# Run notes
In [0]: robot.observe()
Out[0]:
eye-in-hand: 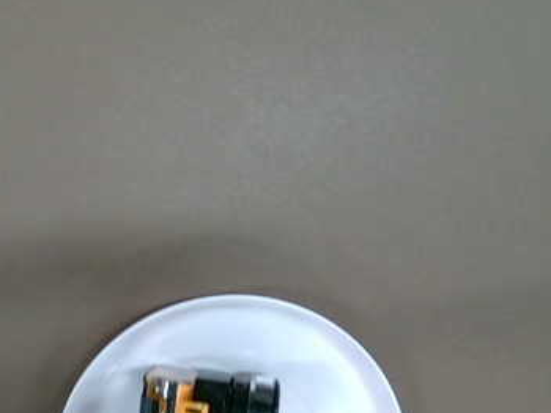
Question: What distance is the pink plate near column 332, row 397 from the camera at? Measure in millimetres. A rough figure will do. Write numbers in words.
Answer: Three hundred twenty-three millimetres.

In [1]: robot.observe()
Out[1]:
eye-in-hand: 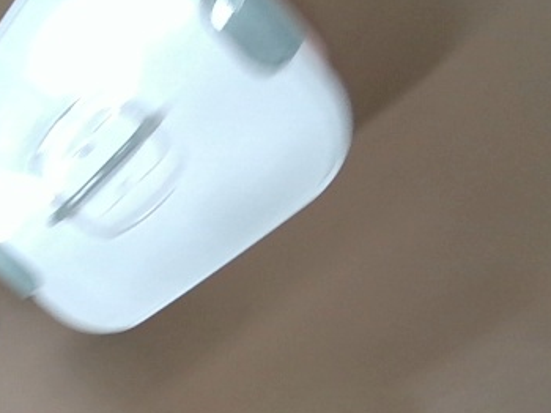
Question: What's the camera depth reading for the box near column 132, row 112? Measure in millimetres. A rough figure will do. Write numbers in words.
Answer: Four hundred thirty-eight millimetres.

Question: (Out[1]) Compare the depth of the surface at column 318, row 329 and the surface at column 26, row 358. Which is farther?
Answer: The surface at column 26, row 358.

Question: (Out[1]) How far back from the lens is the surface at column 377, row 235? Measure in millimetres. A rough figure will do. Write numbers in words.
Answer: Six hundred thirty-three millimetres.

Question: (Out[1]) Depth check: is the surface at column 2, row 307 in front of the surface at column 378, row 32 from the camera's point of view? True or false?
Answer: False.

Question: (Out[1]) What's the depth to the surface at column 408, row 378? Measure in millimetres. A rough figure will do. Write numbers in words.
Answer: Seven hundred twenty-two millimetres.

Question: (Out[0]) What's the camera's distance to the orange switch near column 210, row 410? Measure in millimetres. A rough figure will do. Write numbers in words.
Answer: Two hundred eighty millimetres.

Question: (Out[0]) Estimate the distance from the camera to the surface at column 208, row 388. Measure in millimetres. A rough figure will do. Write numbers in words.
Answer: Two hundred eighty-four millimetres.

